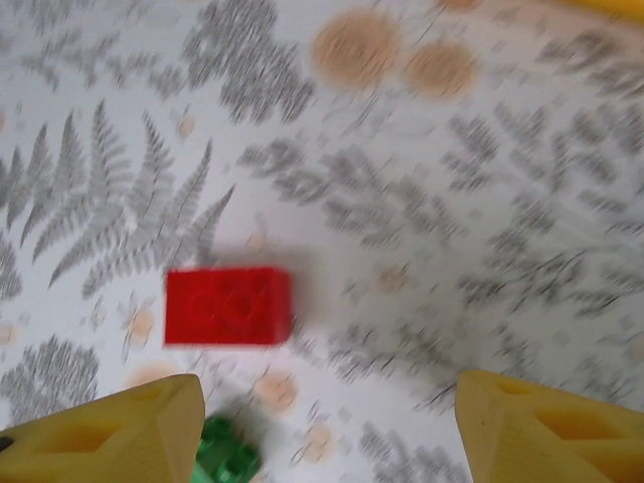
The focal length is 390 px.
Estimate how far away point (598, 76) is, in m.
0.164
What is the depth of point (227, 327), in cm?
15.5
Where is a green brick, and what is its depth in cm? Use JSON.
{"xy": [226, 456], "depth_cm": 15.1}
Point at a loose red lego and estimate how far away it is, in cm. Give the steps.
Location: (228, 307)
Edge pixels: (165, 307), (292, 307)
Apparent size = 292 - 165 = 127 px
Real size: about 5.2 cm
Depth = focal length * real size / apparent size = 390 * 5.2 / 127 = 16.0 cm
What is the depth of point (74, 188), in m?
0.208
